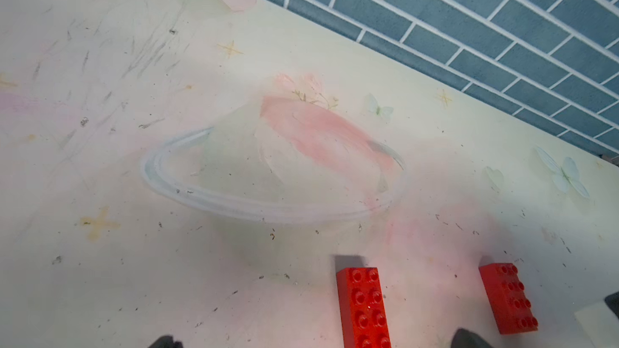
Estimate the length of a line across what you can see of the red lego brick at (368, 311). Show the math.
Physical size ≈ 3.6 cm
Edges: (340, 315), (384, 309)
Size in pixels = √((384 − 340)² + (315 − 309)²) = 44 px
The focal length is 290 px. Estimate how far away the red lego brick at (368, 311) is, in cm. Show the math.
Distance from the camera = focal length × physical size ÷ size in pixels = 290 × 3.6 ÷ 44 = 23.7 cm
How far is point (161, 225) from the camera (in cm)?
21.6
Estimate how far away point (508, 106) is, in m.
0.522
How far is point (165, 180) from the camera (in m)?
0.232
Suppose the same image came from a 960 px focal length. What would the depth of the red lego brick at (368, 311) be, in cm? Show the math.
Distance from the camera = focal length × physical size ÷ size in pixels = 960 × 3.6 ÷ 44 = 78.5 cm
